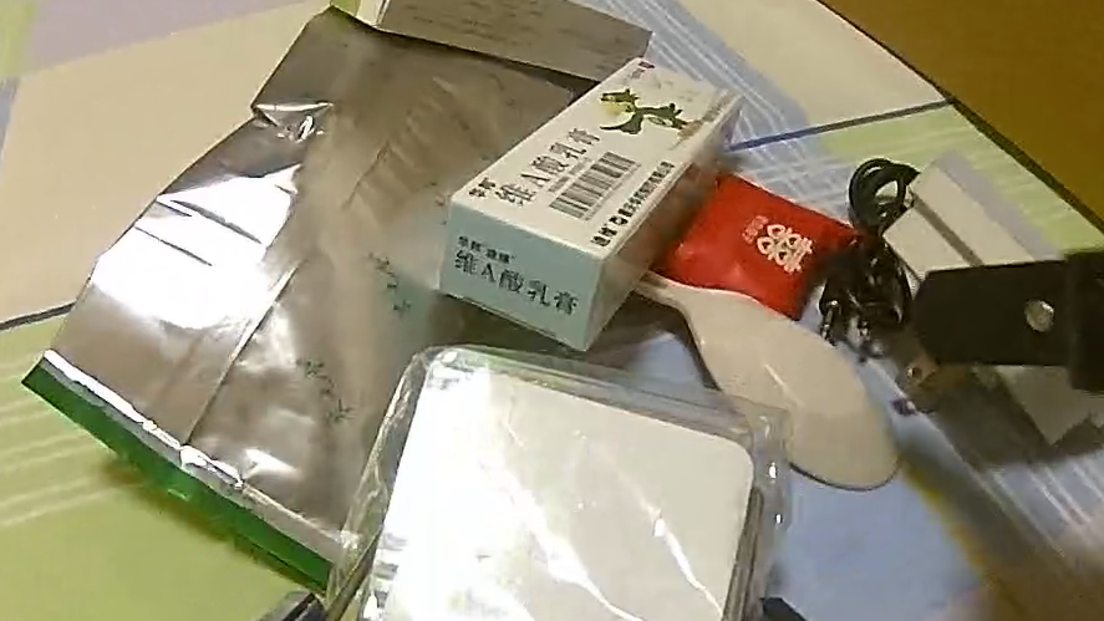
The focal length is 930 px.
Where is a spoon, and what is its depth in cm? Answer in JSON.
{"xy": [764, 360], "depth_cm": 20.8}
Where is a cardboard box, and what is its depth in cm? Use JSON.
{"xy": [570, 219], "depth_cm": 19.9}
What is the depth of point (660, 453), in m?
0.15
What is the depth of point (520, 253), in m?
0.20
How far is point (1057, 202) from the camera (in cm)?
28.8
